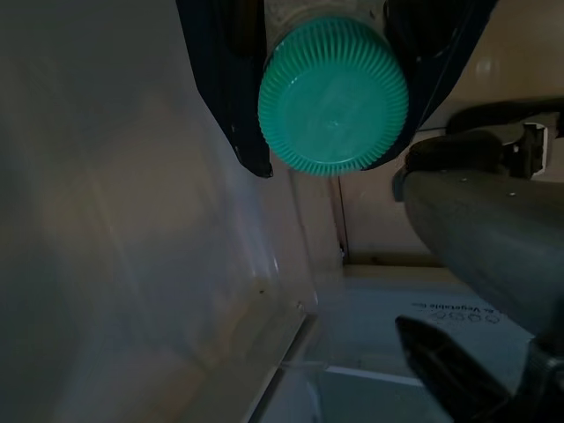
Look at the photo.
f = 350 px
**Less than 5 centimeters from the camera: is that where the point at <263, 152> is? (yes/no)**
No

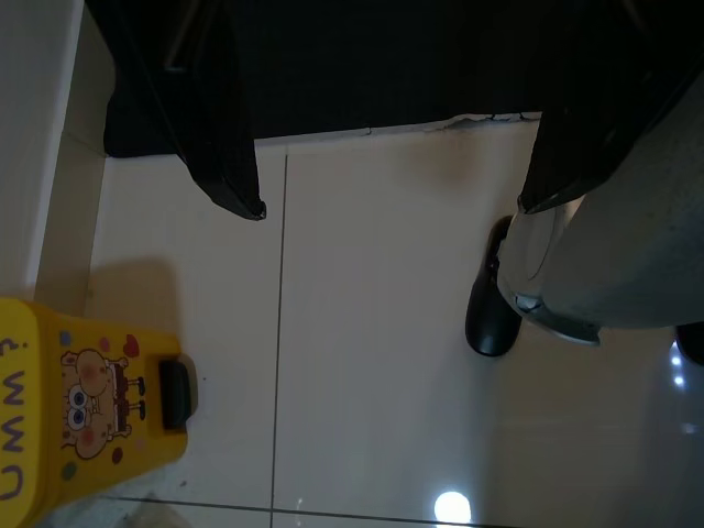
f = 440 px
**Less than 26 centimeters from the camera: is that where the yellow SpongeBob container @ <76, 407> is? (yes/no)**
No

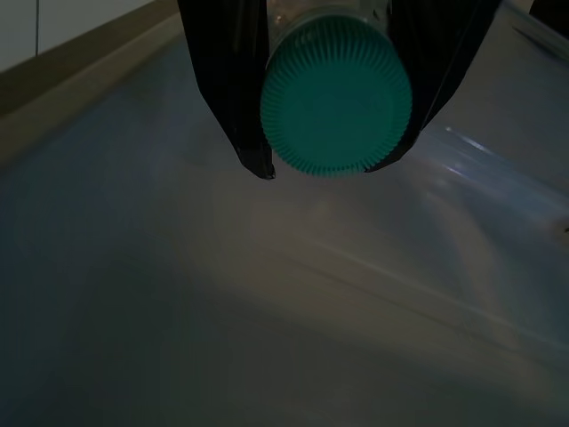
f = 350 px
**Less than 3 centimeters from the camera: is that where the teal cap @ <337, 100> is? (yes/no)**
No

